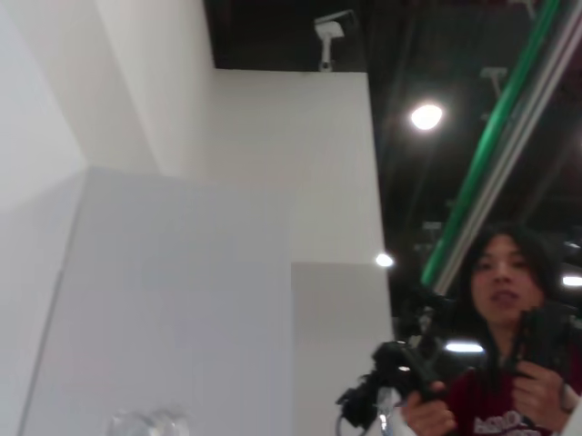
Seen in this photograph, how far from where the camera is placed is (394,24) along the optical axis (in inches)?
143.85

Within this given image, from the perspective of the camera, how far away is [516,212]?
4.66m

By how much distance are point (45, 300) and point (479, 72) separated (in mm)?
3594

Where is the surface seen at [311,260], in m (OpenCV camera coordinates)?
(0.101, 0.152, 2.108)

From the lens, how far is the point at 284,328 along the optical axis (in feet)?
2.96

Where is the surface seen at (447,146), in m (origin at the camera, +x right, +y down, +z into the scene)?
(1.265, -0.576, 4.328)

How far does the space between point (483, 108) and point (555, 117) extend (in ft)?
1.57

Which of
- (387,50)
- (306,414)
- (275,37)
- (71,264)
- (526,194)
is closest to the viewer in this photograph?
(71,264)

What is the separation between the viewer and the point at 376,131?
4.32 m

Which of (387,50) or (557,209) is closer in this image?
(387,50)

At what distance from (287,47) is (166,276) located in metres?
1.94

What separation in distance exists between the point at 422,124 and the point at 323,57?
161.5 centimetres

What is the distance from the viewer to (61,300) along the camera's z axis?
0.91 m

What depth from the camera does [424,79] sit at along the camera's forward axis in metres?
3.93

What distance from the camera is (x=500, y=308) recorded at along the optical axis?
1.19 meters

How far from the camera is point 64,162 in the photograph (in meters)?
0.94

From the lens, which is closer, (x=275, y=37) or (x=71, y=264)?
(x=71, y=264)

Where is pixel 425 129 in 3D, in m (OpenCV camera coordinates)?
(1.075, -0.701, 4.269)

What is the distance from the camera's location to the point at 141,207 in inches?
39.82

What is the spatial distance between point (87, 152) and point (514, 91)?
3.06 metres

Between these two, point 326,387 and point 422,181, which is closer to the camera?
point 326,387

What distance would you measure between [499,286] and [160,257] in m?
0.72

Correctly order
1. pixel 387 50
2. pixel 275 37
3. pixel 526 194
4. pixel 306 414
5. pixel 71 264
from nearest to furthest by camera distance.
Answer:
pixel 71 264, pixel 306 414, pixel 275 37, pixel 387 50, pixel 526 194
